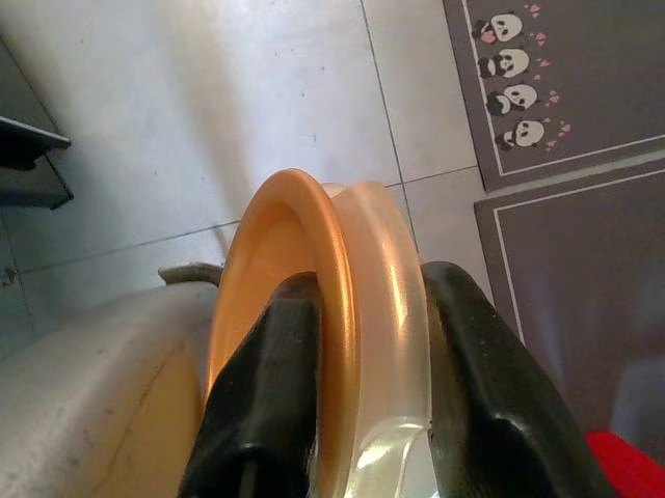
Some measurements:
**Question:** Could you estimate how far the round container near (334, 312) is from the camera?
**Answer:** Around 0.077 m

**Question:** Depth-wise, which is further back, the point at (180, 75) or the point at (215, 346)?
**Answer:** The point at (180, 75)

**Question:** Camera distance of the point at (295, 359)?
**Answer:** Around 0.064 m

